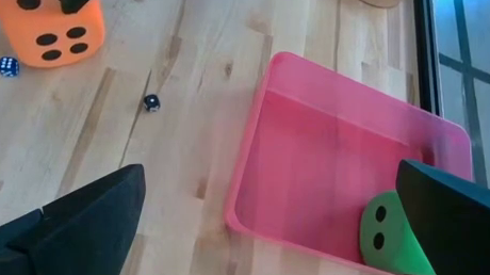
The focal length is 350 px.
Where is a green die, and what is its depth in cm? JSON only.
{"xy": [391, 248], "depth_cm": 33.0}
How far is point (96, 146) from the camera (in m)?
0.335
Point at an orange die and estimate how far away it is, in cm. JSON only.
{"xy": [54, 38], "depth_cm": 31.6}
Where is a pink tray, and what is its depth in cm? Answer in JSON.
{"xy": [331, 134], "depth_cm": 42.5}
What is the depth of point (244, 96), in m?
0.407
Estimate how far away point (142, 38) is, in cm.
39.2
